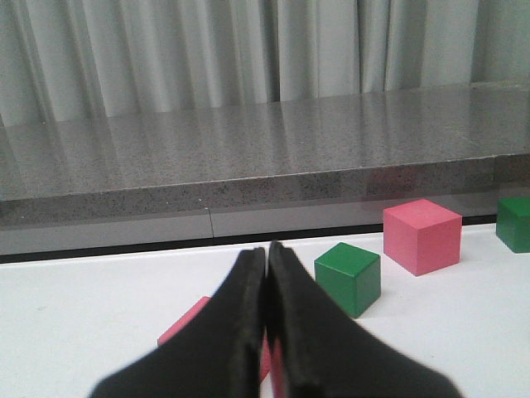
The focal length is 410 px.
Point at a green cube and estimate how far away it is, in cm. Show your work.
Location: (346, 269)
Edges: (329, 249), (376, 298)
Size in pixels = √((376 − 329)² + (298 − 249)²) = 68 px
True size ≈ 6.7 cm
Distance = focal length × true size / size in pixels = 410 × 6.7 / 68 = 40.4 cm
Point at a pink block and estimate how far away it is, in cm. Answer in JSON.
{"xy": [422, 231], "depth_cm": 43.9}
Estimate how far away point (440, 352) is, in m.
0.352
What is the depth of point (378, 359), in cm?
6.6
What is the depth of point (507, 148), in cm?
54.0
